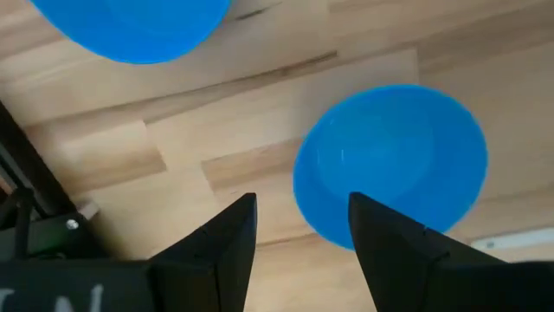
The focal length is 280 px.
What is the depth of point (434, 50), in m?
0.19
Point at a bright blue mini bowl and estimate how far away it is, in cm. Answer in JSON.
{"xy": [393, 147], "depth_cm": 21.2}
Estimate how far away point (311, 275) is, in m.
0.28
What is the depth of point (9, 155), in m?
0.21
